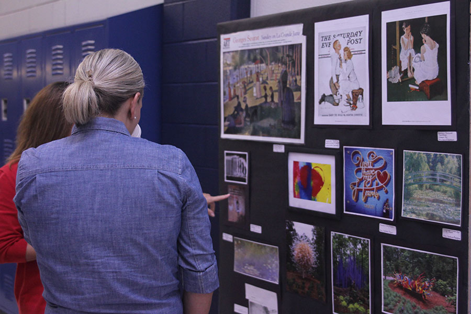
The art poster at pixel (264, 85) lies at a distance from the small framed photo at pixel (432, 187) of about 2.5 feet.
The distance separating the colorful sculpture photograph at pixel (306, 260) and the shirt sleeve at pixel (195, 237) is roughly 2.6 feet.
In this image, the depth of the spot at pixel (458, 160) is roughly 6.6 feet.
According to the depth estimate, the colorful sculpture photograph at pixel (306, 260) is 7.8 feet from the camera.
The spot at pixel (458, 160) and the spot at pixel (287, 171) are 2.1 feet apart.
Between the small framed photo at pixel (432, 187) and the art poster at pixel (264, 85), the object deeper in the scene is the art poster.
